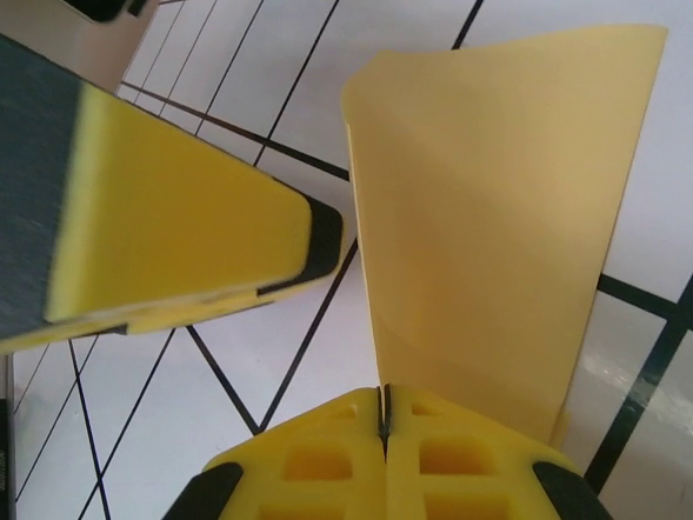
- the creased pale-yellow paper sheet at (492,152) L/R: right
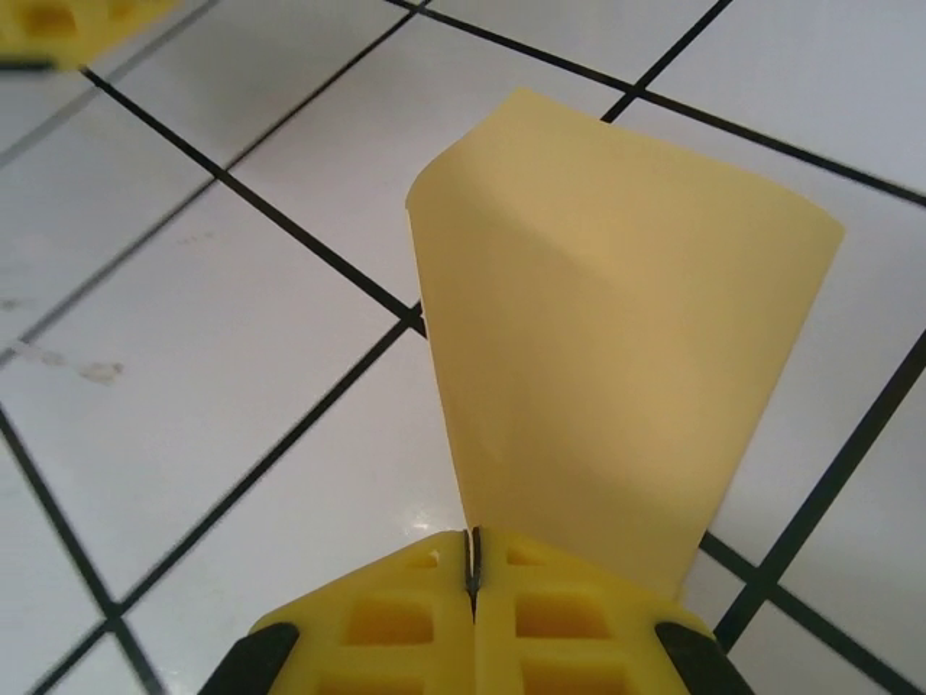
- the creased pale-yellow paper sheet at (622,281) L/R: right
